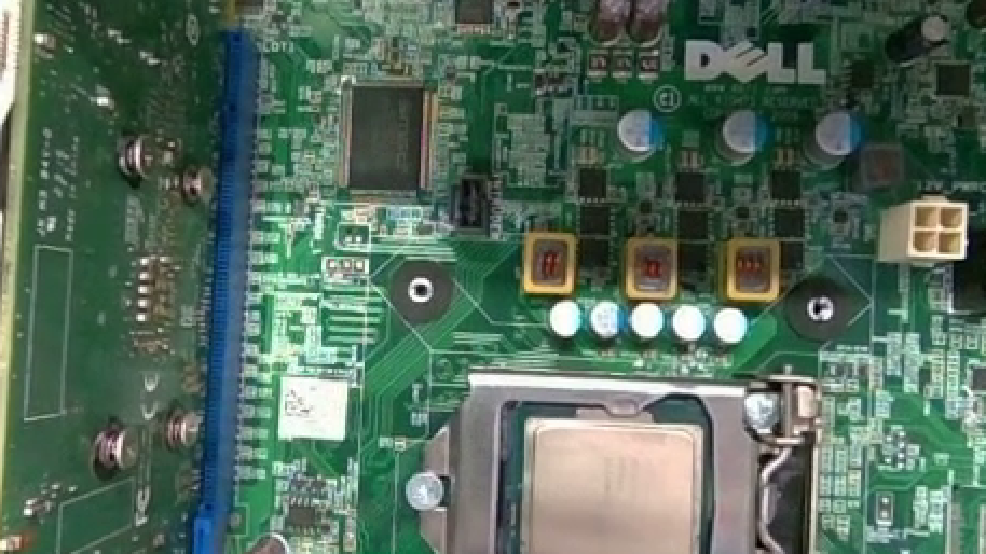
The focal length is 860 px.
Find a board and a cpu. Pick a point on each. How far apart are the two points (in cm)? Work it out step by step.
Board: at (477, 100), depth ~ 16.6 cm
Cpu: at (611, 503), depth ~ 15.7 cm
Difference across the image ~ 8.0 cm
Depth difference = 16.6 - 15.7 = 0.9 cm
Straight-line distance = sqrt(difference across the image**2 + depth difference**2) = sqrt(8.0**2 + 0.9**2) = 8.1 cm
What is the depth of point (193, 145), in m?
0.143
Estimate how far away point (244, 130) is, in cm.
16.2
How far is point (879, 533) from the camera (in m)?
0.158
